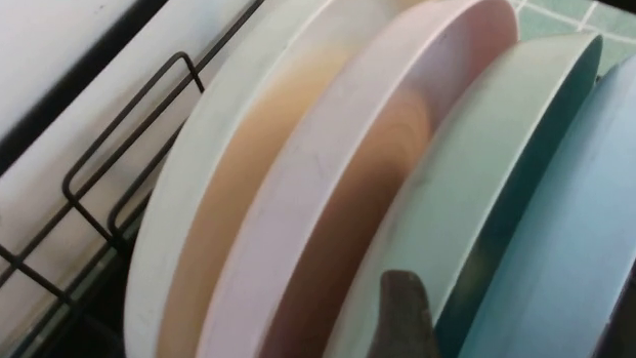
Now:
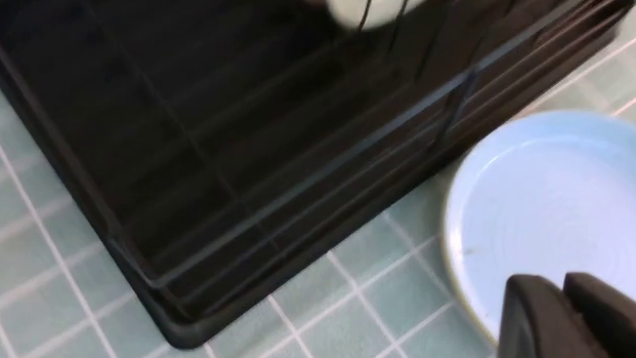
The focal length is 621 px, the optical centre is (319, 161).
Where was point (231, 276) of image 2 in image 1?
out of view
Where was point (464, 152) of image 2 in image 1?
out of view
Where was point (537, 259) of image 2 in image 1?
out of view
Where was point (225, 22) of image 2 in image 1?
out of view
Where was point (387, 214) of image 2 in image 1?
out of view
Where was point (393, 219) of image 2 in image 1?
out of view
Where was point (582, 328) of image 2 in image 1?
on the gripper
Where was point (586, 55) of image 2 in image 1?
out of view
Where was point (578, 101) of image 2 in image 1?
out of view
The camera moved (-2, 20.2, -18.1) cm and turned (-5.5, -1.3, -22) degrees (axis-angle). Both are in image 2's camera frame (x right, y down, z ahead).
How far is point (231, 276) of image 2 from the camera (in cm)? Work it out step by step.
Match in image 1: out of view, so can't triangulate
Estimated depth: about 39.2 cm
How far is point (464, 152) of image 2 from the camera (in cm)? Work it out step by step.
Match in image 1: out of view, so can't triangulate
Estimated depth: about 45.5 cm
